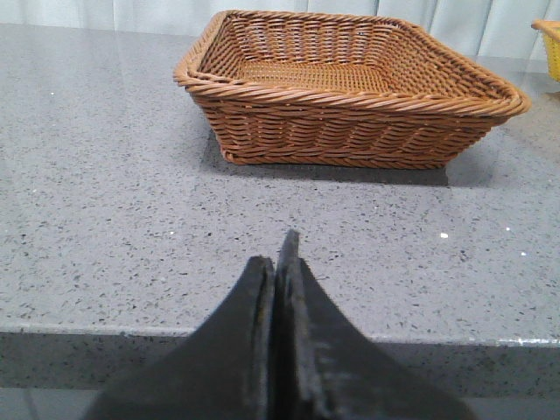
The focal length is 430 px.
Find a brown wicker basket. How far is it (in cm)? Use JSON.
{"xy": [351, 122], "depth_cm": 28.1}
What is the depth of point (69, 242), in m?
0.227
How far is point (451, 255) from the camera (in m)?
0.241
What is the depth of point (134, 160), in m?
0.315
